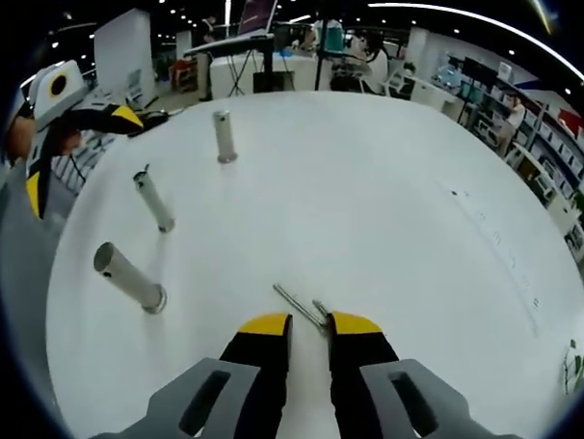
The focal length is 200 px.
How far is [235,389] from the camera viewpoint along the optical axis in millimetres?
47

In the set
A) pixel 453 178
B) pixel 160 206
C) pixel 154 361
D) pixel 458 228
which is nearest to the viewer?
pixel 154 361

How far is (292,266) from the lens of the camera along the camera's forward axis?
0.152 m

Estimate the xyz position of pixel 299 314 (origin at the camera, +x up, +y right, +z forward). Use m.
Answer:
(-0.064, 0.004, 0.128)

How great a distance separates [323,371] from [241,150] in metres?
0.266

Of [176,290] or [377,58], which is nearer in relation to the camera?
[176,290]

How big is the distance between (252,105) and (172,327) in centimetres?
43.7

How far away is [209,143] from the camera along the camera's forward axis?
0.917 feet

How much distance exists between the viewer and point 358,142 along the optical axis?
0.296 metres

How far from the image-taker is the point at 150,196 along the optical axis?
0.448 ft

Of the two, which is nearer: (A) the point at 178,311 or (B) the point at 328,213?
(A) the point at 178,311

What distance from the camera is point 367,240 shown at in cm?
17.1

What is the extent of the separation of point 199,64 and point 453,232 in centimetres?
377.9

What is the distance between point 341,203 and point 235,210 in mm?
104

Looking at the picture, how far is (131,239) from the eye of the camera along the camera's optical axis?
15.9cm

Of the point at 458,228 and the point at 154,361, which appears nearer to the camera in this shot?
the point at 154,361

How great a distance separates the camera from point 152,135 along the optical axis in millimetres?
319

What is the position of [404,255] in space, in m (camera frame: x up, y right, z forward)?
(-0.032, 0.100, 0.160)

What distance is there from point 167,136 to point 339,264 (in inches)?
14.48

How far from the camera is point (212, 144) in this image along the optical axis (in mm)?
277

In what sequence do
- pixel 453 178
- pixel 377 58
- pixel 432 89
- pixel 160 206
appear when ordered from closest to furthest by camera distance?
pixel 160 206 → pixel 453 178 → pixel 377 58 → pixel 432 89

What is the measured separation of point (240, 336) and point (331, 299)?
7.7 cm

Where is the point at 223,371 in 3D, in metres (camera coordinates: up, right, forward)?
(-0.053, -0.025, 0.054)
